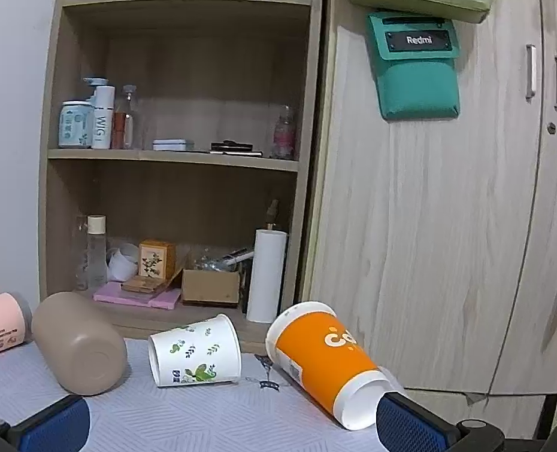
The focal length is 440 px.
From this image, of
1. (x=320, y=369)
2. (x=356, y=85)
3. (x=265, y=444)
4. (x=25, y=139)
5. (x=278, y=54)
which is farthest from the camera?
(x=25, y=139)

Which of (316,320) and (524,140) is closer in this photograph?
(316,320)

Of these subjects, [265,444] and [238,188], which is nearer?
[265,444]

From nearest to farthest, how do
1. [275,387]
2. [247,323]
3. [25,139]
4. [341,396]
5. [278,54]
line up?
[341,396] → [275,387] → [247,323] → [278,54] → [25,139]

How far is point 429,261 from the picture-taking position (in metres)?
0.709

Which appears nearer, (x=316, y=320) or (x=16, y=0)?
(x=316, y=320)

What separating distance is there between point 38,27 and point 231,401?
1.171 meters

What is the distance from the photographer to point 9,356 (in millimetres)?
409

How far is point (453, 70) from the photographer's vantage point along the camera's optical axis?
65.1 centimetres

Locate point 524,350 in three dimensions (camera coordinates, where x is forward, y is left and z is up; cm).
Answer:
(73.3, -47.6, -21.5)

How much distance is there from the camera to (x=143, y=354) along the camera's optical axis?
47.3cm

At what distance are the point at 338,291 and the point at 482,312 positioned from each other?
0.269 m

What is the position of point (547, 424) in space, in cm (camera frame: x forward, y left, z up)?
(75.9, -59.1, -38.9)

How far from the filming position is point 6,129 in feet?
3.550

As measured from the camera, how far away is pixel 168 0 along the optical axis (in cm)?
72.2

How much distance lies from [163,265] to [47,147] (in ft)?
1.195

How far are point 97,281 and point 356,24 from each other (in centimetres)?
74.3

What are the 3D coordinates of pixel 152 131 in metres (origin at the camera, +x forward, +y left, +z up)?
(1.007, 0.289, 0.228)

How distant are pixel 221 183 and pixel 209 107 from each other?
181 mm

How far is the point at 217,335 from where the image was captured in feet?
1.376

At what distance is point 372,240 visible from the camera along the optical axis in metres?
0.705

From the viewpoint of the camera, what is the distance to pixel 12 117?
107.8cm

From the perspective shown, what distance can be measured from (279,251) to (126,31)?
0.611 metres
